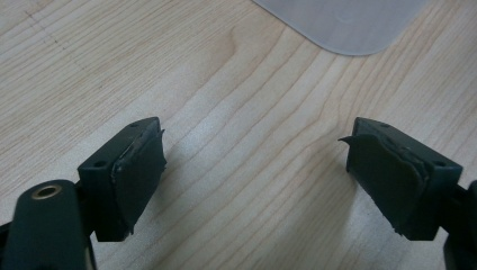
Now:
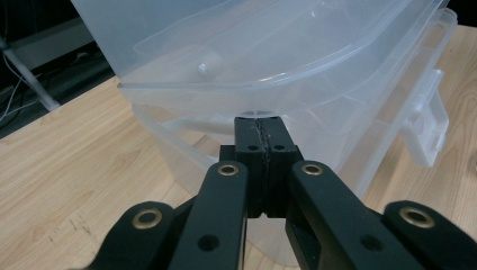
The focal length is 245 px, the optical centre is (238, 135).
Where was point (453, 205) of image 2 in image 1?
out of view
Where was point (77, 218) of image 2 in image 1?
out of view
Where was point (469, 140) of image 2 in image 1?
out of view
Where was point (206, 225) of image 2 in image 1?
on the gripper
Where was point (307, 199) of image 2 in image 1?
on the gripper
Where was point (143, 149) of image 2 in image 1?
out of view
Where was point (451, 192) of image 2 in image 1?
out of view
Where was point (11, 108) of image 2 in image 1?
out of view
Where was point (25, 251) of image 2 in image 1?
out of view
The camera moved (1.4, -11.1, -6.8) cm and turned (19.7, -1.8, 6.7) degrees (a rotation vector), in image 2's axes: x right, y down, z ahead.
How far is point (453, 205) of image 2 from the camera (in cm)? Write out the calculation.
Match in image 1: out of view, so can't triangulate
Estimated depth ≈ 22.5 cm
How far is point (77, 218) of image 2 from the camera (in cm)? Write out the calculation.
Match in image 1: out of view, so can't triangulate
Estimated depth ≈ 24.4 cm
